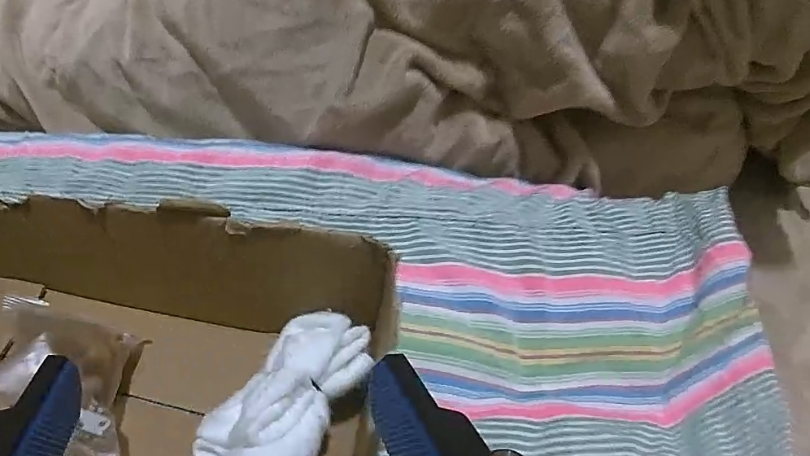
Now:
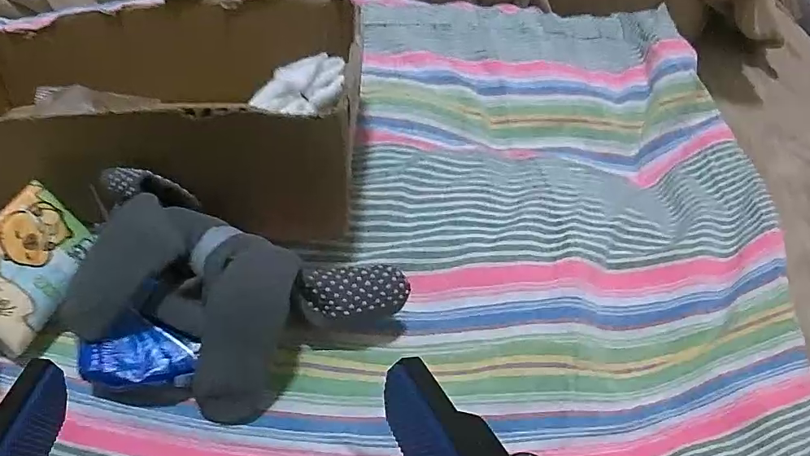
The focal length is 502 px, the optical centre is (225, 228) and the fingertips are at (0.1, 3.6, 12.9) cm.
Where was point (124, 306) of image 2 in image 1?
out of view
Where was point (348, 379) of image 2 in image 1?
out of view
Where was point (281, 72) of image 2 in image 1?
[292, 340]
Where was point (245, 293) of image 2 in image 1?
out of view
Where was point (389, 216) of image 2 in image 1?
out of view
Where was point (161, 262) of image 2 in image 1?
out of view
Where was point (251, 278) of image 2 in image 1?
out of view
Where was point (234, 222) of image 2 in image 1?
out of view
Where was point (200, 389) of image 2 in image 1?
out of view
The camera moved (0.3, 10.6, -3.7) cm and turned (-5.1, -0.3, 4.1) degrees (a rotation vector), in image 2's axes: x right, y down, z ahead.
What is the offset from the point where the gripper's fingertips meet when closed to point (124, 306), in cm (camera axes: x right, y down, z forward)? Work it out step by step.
In image 1: out of view, so can't triangulate
Estimated depth ≈ 17.3 cm
Right of the camera = (x - centre x) × depth / focal length = (124 - 225) × 17.3 / 502 = -3.5 cm
Down from the camera = (y - centre y) × depth / focal length = (306 - 228) × 17.3 / 502 = 2.7 cm
From the fingertips = (right, down, depth) - fingertips = (-3.5, 2.7, 17.3) - (0.1, 3.6, 12.9) = (-3.6, -0.9, 4.4) cm
Is that point where the fingertips would close? no
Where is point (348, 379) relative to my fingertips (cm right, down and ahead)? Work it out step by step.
In image 1: out of view, so can't triangulate
Estimated depth ≈ 18.0 cm
Right of the camera ≈ 4.7 cm
Down from the camera ≈ 5.7 cm
From the fingertips = (right, down, depth) - fingertips = (4.7, 5.7, 18.0) - (0.1, 3.6, 12.9) = (4.6, 2.1, 5.1) cm
Is that point where the fingertips would close? no
